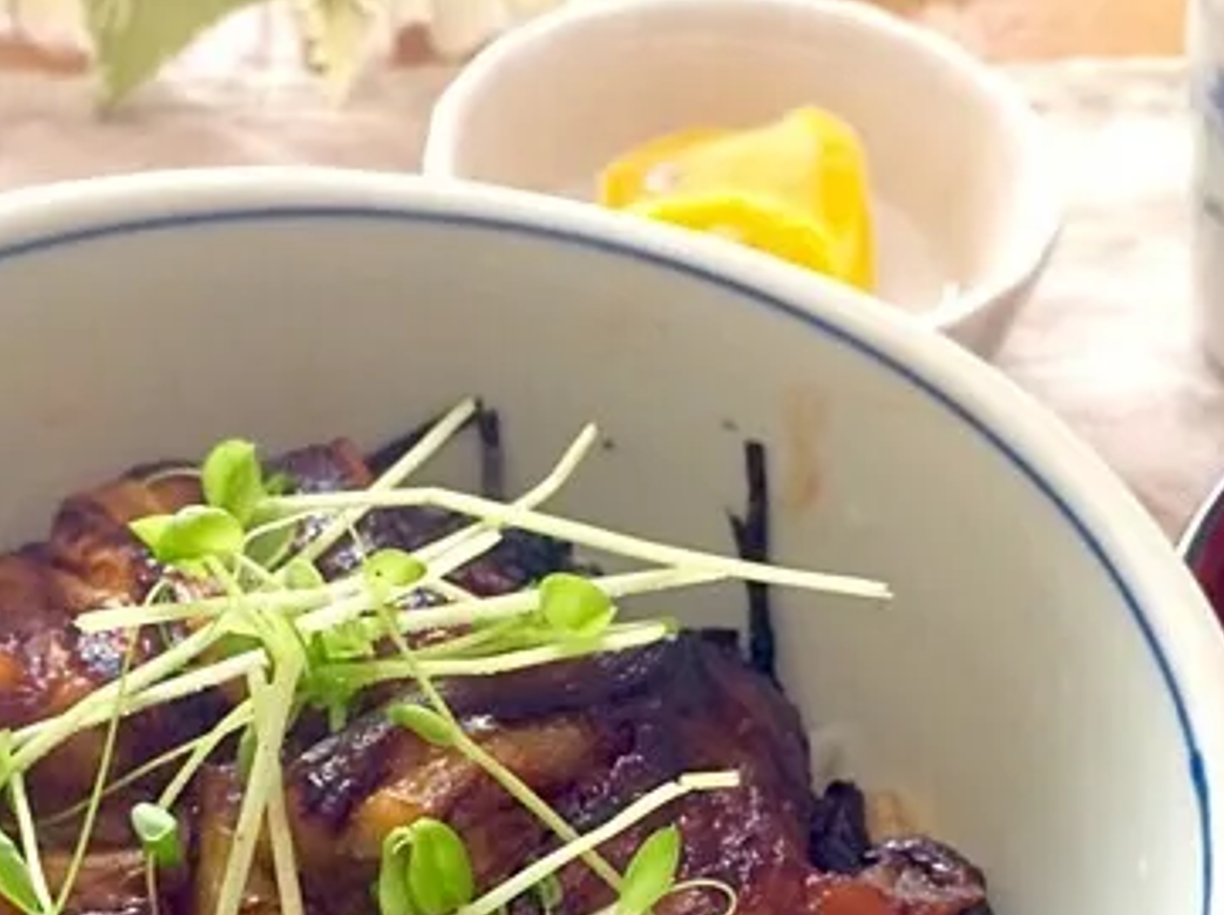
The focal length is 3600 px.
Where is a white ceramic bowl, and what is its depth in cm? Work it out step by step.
Location: (757, 76)
Edges: (479, 55), (1056, 198)
Apparent size = √((1056 − 479)² + (198 − 55)²) = 594 px
True size ≈ 8.0 cm
Depth = focal length × true size / apparent size = 3600 × 8.0 / 594 = 48.5 cm
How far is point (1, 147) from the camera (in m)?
0.511
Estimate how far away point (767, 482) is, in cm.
37.7
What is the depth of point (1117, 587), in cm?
33.9
